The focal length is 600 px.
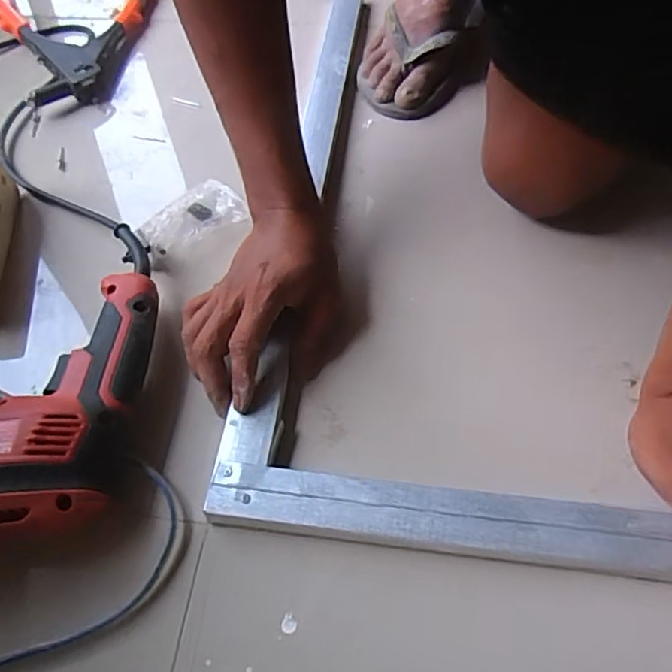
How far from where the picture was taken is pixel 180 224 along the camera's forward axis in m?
0.533

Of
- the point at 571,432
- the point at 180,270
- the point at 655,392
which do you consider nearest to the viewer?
the point at 655,392

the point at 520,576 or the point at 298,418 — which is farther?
the point at 298,418

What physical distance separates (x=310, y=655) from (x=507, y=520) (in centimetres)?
13.9

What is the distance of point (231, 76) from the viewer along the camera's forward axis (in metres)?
0.418

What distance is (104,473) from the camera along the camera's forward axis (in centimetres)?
37.5

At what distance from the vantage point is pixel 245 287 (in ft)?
1.373

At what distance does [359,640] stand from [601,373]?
250mm

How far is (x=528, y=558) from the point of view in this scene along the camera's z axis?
13.95 inches

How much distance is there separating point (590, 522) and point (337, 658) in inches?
6.63

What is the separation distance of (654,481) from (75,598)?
0.346 m

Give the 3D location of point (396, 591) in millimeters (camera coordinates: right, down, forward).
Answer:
(36, 154, 373)

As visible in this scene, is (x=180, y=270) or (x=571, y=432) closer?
(x=571, y=432)

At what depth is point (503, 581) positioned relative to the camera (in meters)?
0.377

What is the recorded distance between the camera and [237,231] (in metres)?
0.539

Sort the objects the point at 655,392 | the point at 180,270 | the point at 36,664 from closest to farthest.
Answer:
1. the point at 36,664
2. the point at 655,392
3. the point at 180,270

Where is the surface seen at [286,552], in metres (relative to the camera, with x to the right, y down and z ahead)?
(-0.032, 0.134, 0.383)

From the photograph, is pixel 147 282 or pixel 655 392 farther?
pixel 147 282

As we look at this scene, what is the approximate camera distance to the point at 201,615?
0.366 meters

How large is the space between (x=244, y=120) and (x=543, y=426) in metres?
0.310

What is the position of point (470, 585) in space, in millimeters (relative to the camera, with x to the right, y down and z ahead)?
(81, 151, 376)

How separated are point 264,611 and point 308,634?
0.029 m

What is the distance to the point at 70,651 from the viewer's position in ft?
1.164
